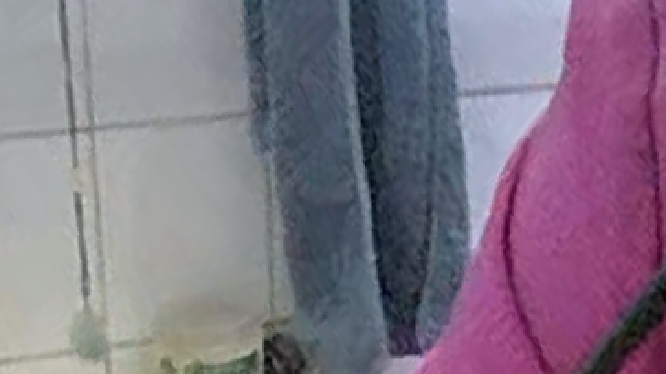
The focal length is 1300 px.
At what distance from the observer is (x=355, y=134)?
1063 millimetres

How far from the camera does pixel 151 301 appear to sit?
45.90 inches

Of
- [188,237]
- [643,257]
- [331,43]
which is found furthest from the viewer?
[188,237]

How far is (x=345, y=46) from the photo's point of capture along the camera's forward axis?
1.05 meters

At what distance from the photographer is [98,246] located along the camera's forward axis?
110.7 centimetres

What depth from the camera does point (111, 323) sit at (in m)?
1.14

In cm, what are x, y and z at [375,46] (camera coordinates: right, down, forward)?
(3.4, -11.5, 105.8)

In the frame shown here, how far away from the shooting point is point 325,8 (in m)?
1.03

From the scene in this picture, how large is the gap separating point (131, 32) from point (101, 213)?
0.17 m

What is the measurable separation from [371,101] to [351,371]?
0.23 meters

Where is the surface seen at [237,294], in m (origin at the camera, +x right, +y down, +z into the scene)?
(-0.090, 0.102, 1.243)

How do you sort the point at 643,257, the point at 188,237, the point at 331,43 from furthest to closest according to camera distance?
the point at 188,237 > the point at 331,43 > the point at 643,257

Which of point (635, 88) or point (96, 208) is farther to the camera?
point (96, 208)

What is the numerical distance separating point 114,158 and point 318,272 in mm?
196

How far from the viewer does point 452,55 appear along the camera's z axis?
1.09 metres

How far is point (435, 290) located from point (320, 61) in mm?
234

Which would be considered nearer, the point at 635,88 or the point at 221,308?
the point at 635,88

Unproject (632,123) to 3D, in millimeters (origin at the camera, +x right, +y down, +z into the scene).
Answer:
(47, -10, 202)

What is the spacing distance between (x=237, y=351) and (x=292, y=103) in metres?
0.22

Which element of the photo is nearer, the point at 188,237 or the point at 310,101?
the point at 310,101

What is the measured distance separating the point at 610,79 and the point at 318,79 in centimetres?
85.2

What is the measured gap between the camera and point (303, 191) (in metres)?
1.07

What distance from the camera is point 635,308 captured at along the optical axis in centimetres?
19.8
